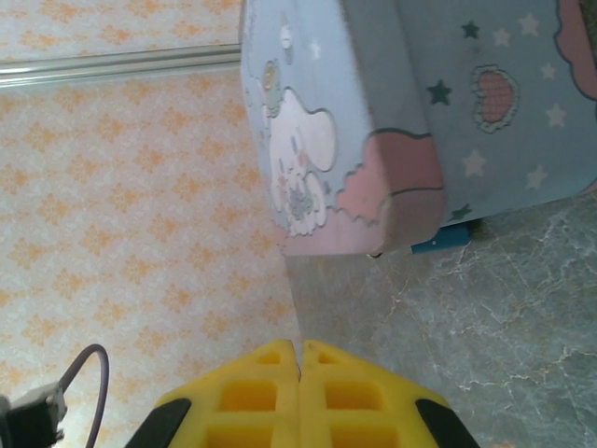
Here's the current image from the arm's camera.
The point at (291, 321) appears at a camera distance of 76 cm.
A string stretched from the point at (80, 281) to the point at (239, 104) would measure 47 cm.
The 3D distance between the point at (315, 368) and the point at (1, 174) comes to 83 cm.
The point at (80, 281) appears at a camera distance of 69 cm.
